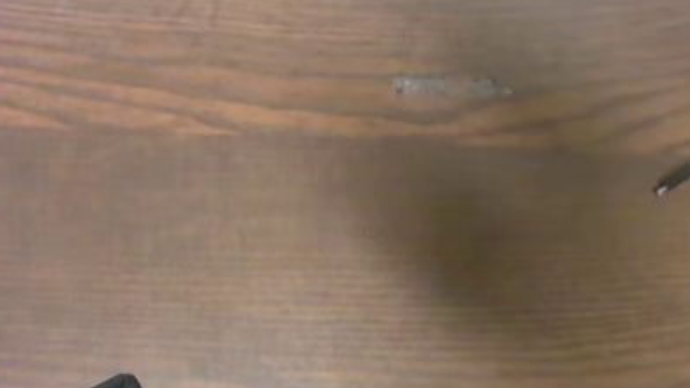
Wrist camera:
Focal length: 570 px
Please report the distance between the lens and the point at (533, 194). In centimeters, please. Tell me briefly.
About 36 cm from the camera.

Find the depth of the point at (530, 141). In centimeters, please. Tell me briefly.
38 cm or so.

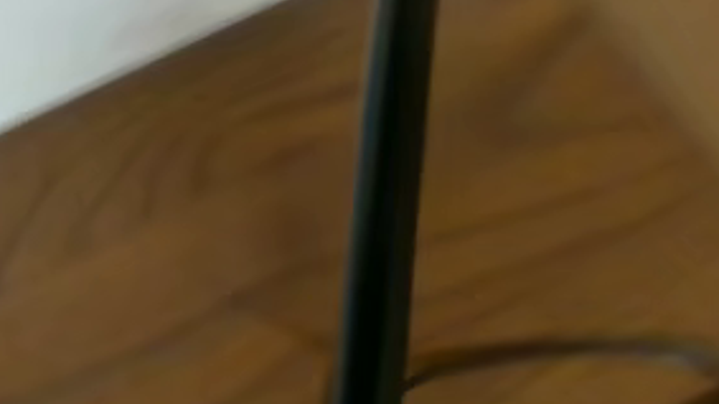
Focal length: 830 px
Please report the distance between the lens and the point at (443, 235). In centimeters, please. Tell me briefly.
About 32 cm from the camera.

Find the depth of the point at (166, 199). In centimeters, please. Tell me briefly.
32 cm or so.

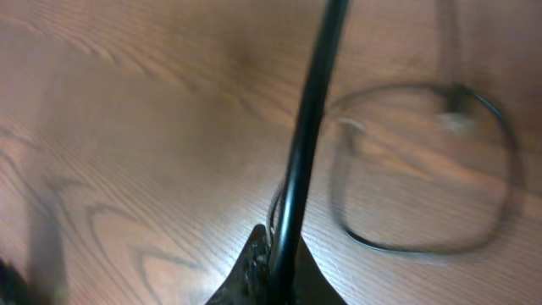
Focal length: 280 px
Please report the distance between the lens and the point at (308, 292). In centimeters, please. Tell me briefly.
About 6 cm from the camera.

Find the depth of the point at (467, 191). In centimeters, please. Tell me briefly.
22 cm or so.

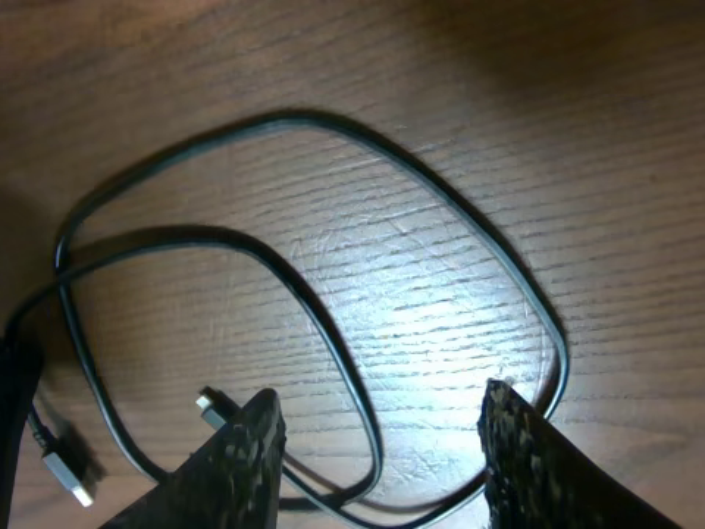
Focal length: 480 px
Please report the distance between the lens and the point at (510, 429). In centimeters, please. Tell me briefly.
About 8 cm from the camera.

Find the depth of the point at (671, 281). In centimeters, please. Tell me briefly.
15 cm or so.

